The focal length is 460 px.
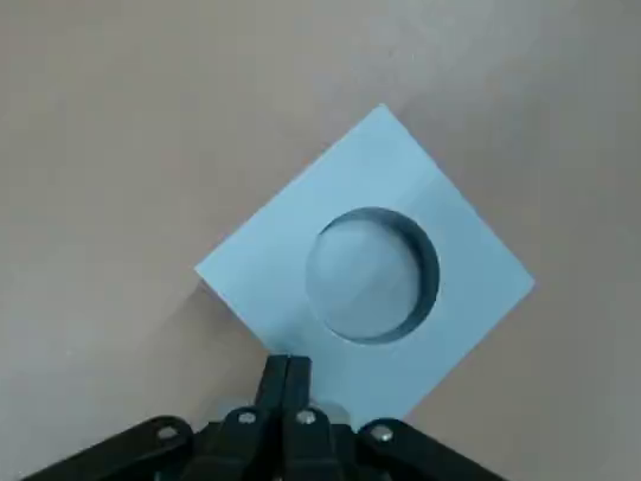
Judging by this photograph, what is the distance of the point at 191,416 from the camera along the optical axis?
0.238 m

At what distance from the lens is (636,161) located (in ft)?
0.891

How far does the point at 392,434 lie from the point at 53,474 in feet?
0.227

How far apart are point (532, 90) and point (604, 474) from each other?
226 mm

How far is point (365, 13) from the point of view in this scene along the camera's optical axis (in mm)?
250

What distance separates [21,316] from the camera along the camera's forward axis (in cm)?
22.7

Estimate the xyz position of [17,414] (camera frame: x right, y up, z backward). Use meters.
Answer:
(-0.151, -0.087, -0.227)

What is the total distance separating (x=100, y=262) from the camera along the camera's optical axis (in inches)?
9.14

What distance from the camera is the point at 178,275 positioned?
9.34 inches

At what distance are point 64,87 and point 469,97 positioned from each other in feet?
0.710

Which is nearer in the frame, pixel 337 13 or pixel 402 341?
pixel 402 341

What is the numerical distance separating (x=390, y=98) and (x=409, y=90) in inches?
0.47

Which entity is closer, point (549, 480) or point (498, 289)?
point (498, 289)

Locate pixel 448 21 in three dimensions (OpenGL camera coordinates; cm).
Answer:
(7.2, 12.4, -25.7)

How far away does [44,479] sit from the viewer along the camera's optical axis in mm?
87

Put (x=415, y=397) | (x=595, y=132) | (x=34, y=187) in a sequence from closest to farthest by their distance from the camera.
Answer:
(x=415, y=397) → (x=34, y=187) → (x=595, y=132)

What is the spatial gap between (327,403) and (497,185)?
0.538 ft

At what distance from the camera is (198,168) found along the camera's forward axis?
0.238 meters

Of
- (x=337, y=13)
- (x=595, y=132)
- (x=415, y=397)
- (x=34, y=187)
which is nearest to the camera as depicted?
(x=415, y=397)

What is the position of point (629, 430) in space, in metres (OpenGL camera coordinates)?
(0.181, -0.111, -0.271)

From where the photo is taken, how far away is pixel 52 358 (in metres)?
0.229

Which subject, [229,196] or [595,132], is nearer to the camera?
[229,196]

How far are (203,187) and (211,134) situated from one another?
0.028 meters
